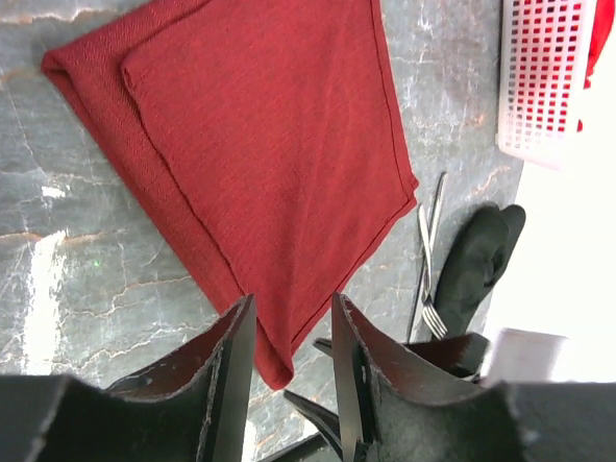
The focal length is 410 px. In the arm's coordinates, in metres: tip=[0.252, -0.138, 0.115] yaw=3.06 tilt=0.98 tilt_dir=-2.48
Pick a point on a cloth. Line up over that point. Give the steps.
Cloth: at (245, 117)
Where the gripper would land: (144, 249)
Error right in the picture ~ 0.069 m
Error up in the picture ~ 0.070 m
Picture right, in the arm's axes = (cos(yaw), sin(yaw)) = (cos(3.06), sin(3.06)) = (-0.997, 0.082)
Picture up, in the arm's axes = (-sin(yaw), cos(yaw)) = (-0.082, -0.997)
Move = error right * picture right + error up * picture up = 0.069 * (-0.997, 0.082) + 0.070 * (-0.082, -0.997) = (-0.075, -0.064) m
Goal = tip + move = (0.252, -0.138) + (-0.075, -0.064) = (0.177, -0.202) m
Length of the move = sqrt((-0.075)**2 + (-0.064)**2) = 0.099 m
Lined up already (within 0.02 m)? 0.099 >= 0.02, so no
